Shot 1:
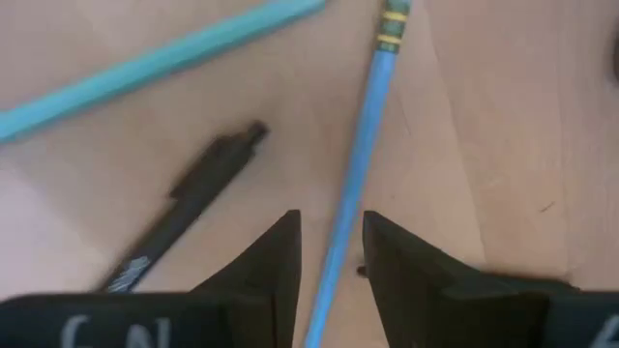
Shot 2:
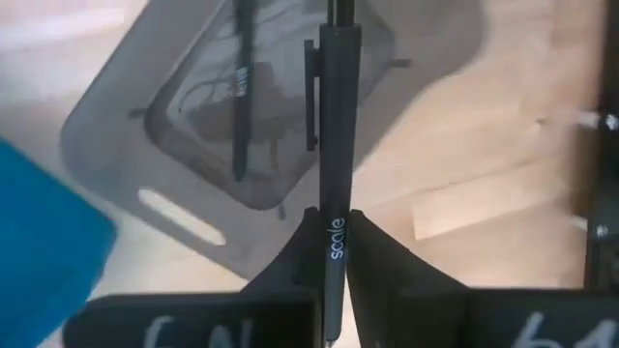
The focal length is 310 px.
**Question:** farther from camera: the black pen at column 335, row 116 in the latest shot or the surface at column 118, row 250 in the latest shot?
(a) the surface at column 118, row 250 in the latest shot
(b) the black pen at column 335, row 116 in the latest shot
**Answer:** a

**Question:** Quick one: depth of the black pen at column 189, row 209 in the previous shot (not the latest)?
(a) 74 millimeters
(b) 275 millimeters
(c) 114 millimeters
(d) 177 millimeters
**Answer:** c

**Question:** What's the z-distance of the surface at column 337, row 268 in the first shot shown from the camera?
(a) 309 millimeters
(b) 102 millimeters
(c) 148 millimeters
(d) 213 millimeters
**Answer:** c

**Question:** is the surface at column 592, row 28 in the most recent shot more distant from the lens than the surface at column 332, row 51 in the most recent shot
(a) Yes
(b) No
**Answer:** a

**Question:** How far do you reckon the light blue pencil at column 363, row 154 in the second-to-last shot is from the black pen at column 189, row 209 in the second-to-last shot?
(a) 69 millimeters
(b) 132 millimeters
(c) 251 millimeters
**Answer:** a

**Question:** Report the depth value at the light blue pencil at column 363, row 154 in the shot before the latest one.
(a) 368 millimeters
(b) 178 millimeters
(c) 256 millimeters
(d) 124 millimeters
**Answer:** d

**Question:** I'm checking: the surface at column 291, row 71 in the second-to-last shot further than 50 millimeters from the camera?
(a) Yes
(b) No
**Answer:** a

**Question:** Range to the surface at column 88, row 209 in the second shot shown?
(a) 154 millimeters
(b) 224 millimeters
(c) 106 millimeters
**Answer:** b

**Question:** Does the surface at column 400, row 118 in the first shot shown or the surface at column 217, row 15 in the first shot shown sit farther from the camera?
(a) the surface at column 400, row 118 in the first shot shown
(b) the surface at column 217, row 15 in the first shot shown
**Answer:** a

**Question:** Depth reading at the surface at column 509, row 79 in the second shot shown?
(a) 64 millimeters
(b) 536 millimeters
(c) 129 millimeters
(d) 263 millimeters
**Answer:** d

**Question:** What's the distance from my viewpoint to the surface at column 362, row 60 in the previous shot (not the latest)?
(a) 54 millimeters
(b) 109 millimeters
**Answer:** b

